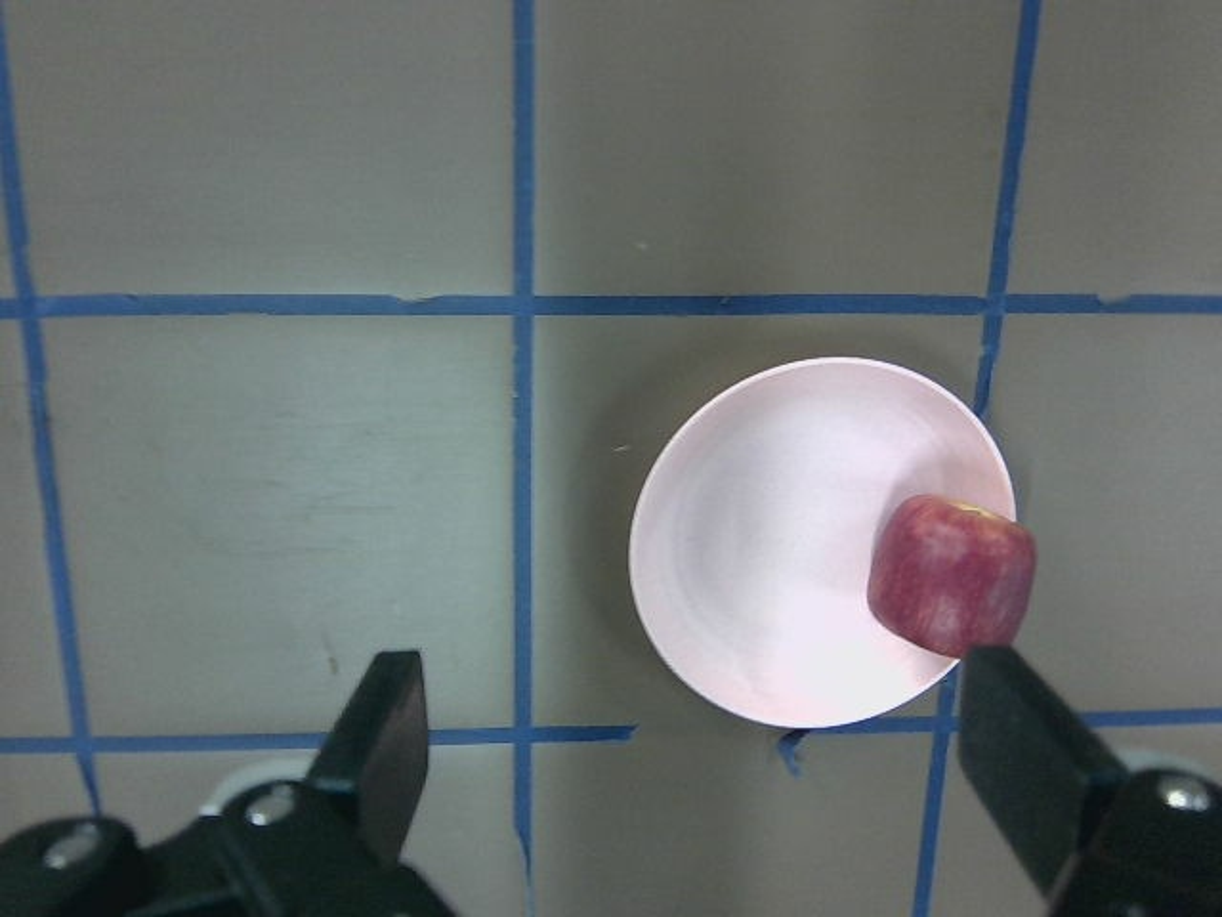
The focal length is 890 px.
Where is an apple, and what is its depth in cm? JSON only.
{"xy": [951, 568], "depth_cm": 41.6}
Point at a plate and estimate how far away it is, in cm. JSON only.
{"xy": [770, 495], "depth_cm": 47.2}
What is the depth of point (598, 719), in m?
0.506
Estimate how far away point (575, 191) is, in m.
0.430
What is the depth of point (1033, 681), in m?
0.129
